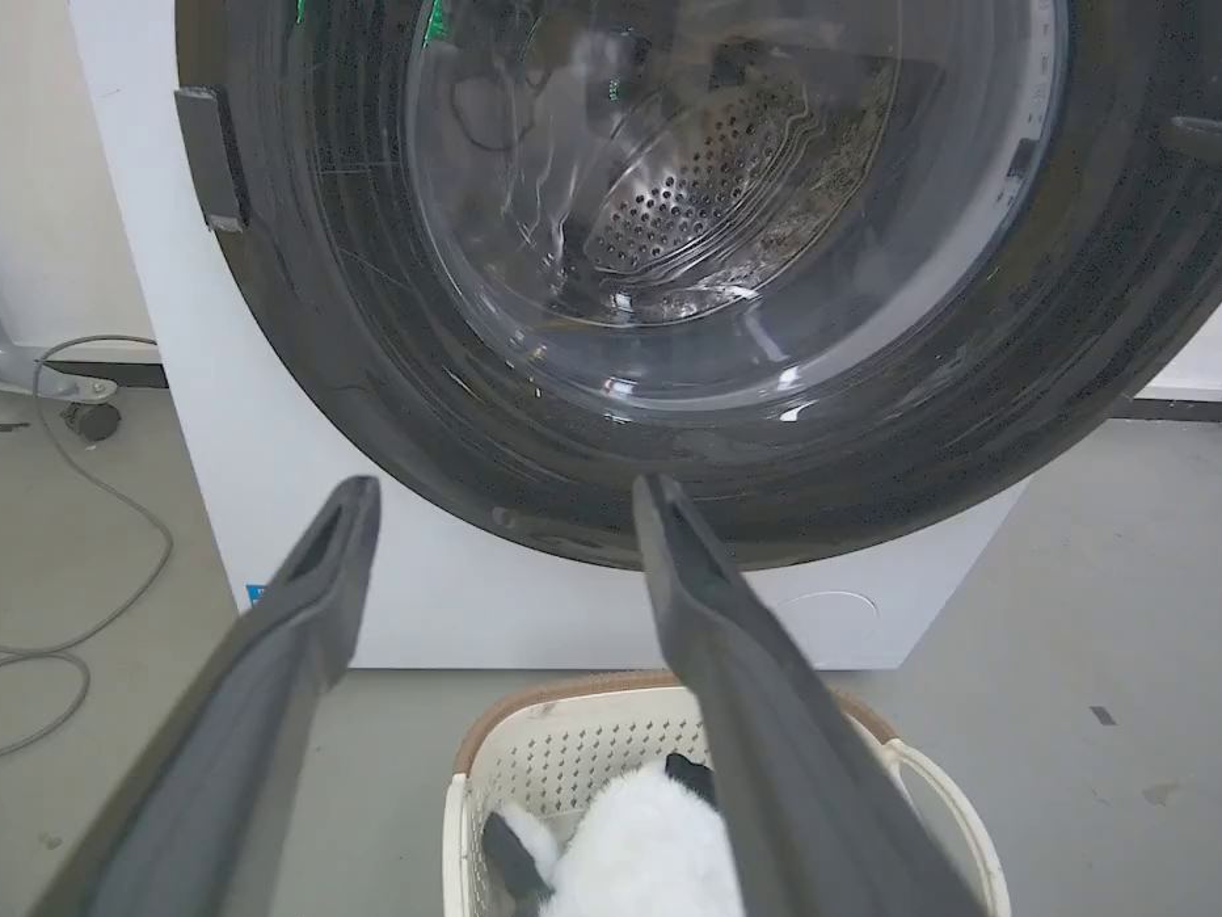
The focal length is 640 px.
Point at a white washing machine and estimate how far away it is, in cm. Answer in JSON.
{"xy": [784, 251], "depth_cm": 41.9}
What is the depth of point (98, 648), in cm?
61.7
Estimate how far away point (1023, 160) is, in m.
0.343
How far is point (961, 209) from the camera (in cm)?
36.1
